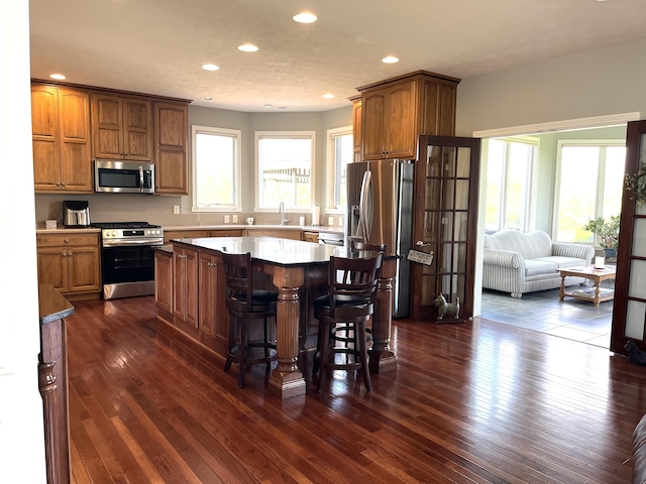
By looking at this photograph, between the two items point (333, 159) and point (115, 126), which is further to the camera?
point (333, 159)

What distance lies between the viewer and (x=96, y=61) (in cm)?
476

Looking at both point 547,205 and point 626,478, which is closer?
point 626,478

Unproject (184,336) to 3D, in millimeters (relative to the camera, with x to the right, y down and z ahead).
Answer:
(-1269, 863, 4434)

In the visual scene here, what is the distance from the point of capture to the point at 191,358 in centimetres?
386

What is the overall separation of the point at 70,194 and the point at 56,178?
31 centimetres

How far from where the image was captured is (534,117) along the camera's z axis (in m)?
4.60

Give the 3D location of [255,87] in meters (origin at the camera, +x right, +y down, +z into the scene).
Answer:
(-0.80, -1.85, 5.80)

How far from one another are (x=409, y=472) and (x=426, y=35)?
125 inches

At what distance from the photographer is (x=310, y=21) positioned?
3570mm

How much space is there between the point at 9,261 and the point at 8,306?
0.12 meters

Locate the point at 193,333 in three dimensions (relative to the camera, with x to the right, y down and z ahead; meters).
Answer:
(-1.15, 0.81, 4.31)

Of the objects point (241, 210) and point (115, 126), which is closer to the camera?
point (115, 126)

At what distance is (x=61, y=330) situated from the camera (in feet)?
5.64

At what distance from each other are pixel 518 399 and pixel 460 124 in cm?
318

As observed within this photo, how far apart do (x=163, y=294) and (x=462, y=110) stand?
371 cm

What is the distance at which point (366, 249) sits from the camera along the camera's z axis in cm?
396

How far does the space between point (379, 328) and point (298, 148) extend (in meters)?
4.66

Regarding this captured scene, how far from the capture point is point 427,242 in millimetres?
5172

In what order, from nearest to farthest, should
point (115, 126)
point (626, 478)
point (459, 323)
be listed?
point (626, 478) → point (459, 323) → point (115, 126)

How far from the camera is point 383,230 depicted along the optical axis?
17.1 feet

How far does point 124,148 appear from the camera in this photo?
20.4 ft

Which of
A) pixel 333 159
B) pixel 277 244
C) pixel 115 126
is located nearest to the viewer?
pixel 277 244
